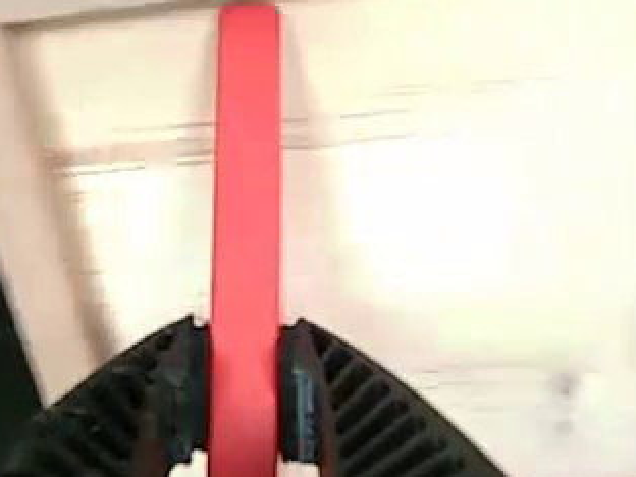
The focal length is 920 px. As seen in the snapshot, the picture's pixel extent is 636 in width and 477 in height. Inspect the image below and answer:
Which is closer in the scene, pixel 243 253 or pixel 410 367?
pixel 243 253

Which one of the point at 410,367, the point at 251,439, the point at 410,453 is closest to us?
the point at 410,453

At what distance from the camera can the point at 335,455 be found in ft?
0.348

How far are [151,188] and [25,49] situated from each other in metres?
0.030

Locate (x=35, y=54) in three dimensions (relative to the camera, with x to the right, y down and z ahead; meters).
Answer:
(-0.045, -0.029, 0.147)

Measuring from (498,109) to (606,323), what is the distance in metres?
0.049

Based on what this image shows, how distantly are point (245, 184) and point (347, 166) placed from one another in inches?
0.95

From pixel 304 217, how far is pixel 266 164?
2.3cm

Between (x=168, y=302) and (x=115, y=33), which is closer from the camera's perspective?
(x=115, y=33)

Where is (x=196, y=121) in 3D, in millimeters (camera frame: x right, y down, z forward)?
(-20, -20, 153)

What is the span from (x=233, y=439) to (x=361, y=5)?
0.070 metres

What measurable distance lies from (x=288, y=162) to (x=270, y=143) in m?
0.016

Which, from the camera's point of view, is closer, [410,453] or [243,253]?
[410,453]

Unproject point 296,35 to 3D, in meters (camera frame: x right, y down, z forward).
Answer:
(-0.003, -0.033, 0.149)

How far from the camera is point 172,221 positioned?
0.527ft

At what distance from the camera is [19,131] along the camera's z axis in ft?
0.486

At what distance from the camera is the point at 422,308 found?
17.2cm

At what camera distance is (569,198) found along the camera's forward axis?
0.165 metres

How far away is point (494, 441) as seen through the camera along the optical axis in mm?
186

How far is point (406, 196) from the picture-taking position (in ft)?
0.532

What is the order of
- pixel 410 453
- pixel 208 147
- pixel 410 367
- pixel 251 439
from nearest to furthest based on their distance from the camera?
pixel 410 453 → pixel 251 439 → pixel 208 147 → pixel 410 367

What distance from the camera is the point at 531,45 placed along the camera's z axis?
152 millimetres

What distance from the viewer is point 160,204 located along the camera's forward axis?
0.159 metres
